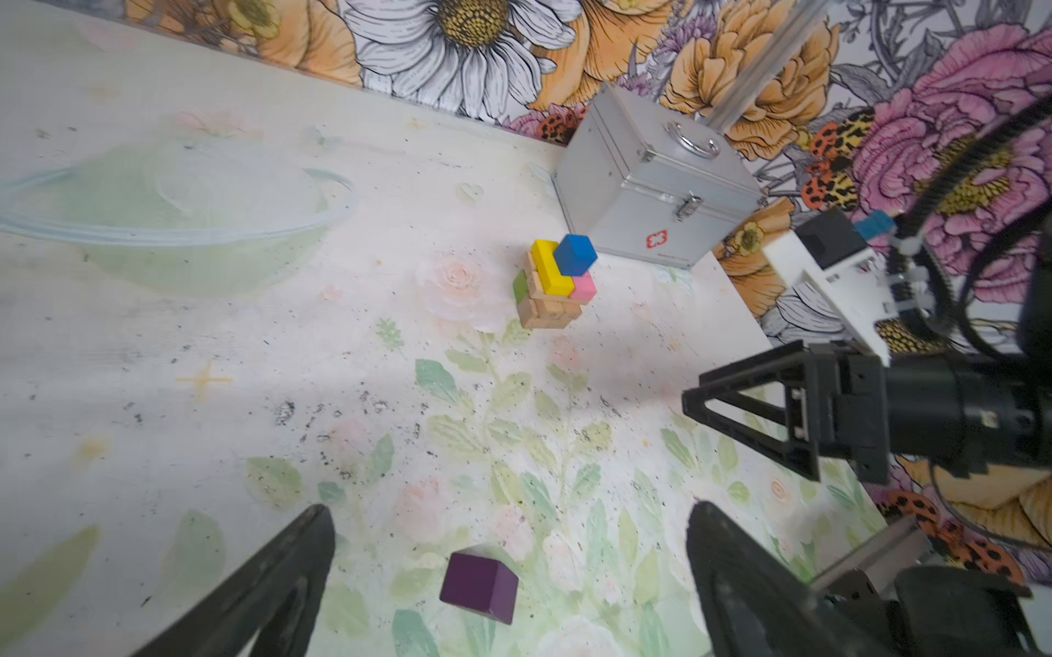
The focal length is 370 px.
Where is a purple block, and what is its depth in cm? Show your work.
Pixel: (480, 589)
Endpoints: (444, 574), (516, 596)
Size in pixels = sqrt((516 - 444)^2 + (596 - 574)^2) = 75 px
Actual size: about 5.5 cm
Distance from the camera = focal length * actual size / size in pixels = 370 * 5.5 / 75 = 27.1 cm
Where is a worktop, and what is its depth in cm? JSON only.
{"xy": [170, 370], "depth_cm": 26.8}
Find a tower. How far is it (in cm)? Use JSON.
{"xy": [555, 285], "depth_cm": 38.1}
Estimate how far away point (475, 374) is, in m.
0.371
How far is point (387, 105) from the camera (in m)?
0.550
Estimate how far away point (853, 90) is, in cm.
61.6
